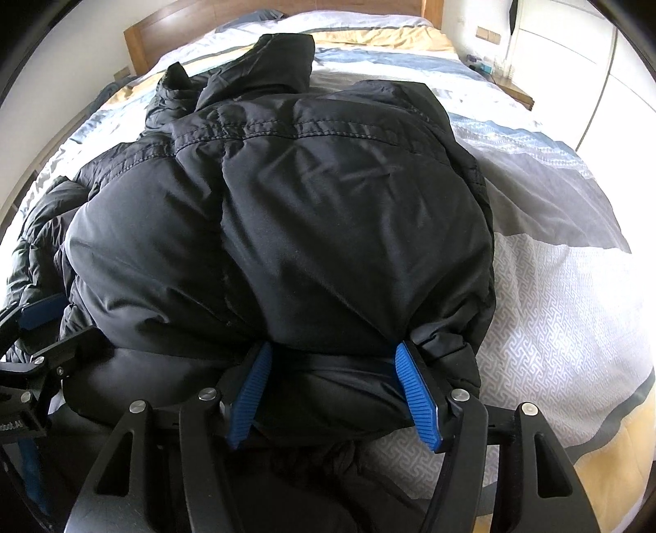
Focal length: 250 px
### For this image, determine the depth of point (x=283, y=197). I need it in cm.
The camera is 8.8 cm from point (x=283, y=197).

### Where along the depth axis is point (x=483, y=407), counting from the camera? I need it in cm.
Depth: 6.1 cm.

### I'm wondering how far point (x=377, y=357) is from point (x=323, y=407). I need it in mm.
I'd say 32 mm.

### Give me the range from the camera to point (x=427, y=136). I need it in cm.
10.5 cm from the camera.

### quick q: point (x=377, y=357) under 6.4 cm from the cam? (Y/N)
N

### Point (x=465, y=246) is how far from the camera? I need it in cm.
9.7 cm.

